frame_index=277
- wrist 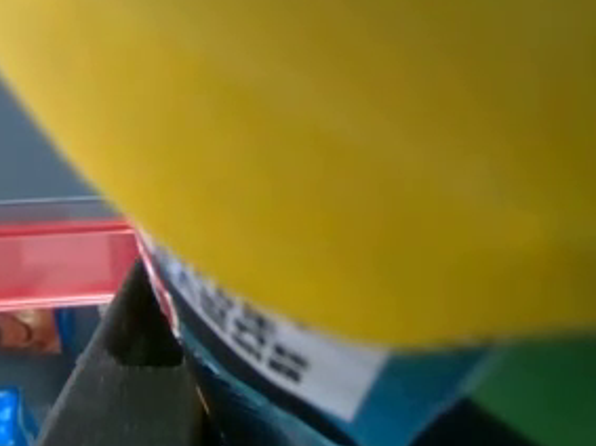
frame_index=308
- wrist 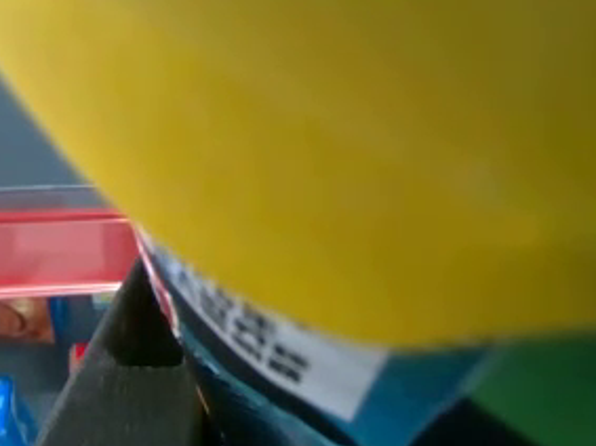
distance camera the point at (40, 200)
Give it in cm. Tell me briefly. 28.0 cm from the camera.
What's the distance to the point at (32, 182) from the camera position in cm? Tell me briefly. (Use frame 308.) The camera is 28.6 cm from the point at (32, 182).
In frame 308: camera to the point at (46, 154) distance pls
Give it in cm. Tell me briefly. The camera is 29.6 cm from the point at (46, 154).
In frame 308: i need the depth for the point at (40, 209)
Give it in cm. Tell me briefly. I'd estimate 27.8 cm.
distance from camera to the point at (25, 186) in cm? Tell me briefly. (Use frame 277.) It's 29.1 cm away.
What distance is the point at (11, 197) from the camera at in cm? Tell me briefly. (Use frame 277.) The depth is 28.7 cm.
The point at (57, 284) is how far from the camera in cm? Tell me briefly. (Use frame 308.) Around 29.4 cm.
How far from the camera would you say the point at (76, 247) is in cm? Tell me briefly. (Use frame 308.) Depth: 28.6 cm.
